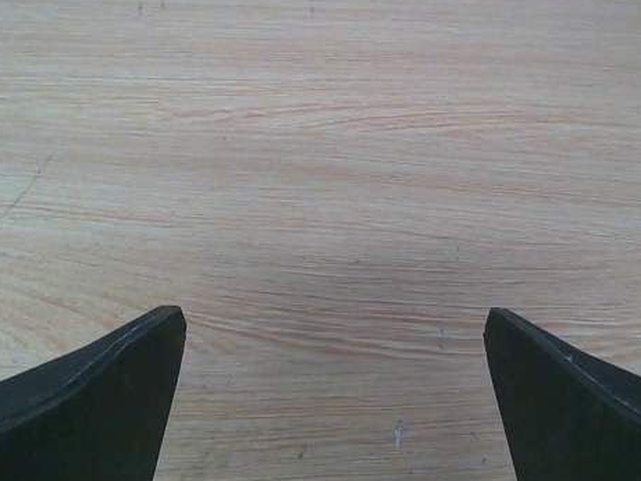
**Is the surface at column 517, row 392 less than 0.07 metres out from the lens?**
no

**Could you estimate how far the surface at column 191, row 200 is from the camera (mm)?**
254 millimetres

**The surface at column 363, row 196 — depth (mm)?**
258 millimetres

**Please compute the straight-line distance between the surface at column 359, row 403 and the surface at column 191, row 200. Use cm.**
11.9 centimetres

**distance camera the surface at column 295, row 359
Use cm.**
21.4 centimetres

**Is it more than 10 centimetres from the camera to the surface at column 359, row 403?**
yes

